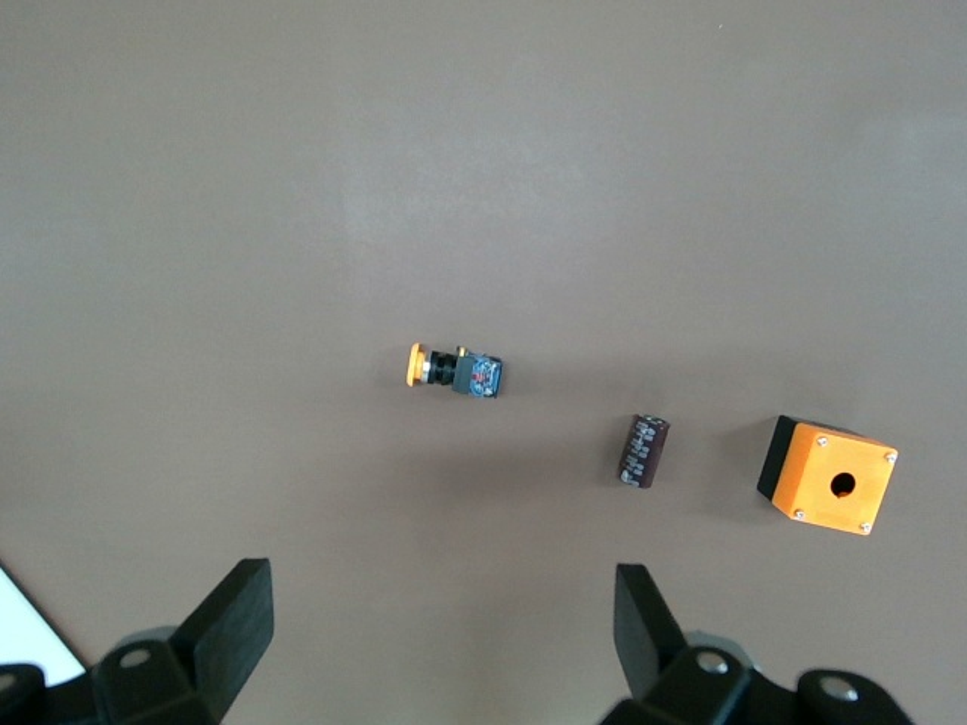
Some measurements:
jaw tips to the orange box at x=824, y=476 forward along the gripper's axis:
308 mm.
left or right from the gripper to the orange box:
Right.
